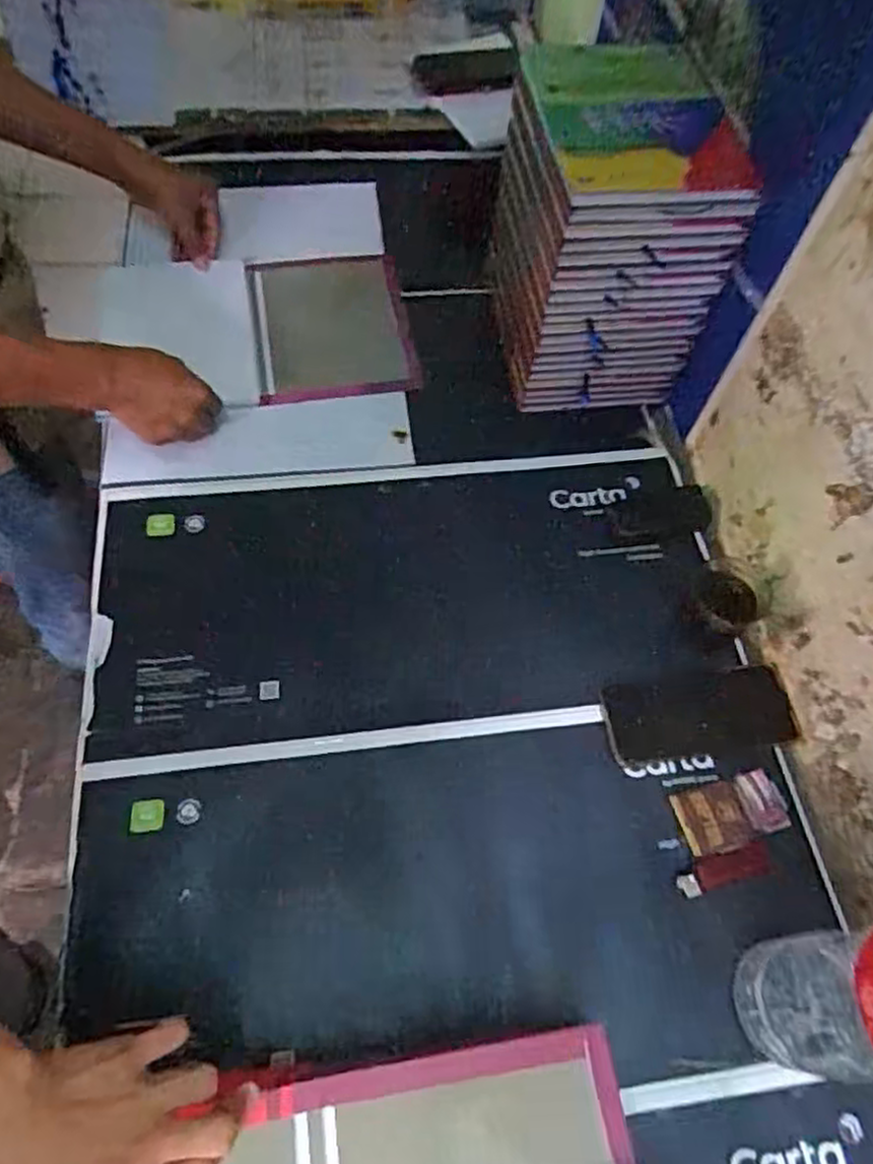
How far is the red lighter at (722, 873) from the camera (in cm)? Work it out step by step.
Edge pixels: (676, 887), (768, 853)
Real span ≈ 8.1 cm
Apparent span = sqrt((768 - 676)^2 + (887 - 853)^2) = 98 px
Focal length ≈ 730 px
Depth = focal length * real span / apparent span = 730 * 8.1 / 98 = 60.3 cm
